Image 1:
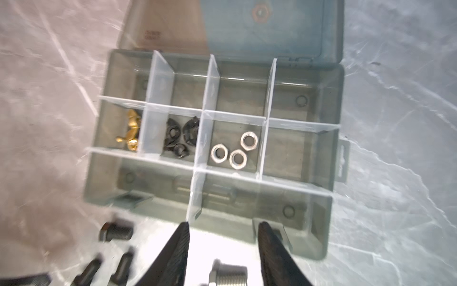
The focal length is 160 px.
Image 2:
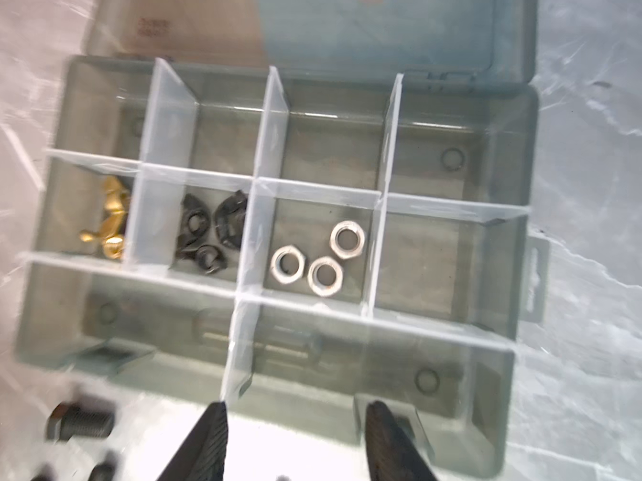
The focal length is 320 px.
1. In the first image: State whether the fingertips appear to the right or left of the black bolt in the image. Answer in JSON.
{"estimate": "right"}
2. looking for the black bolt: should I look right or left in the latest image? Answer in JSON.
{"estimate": "left"}
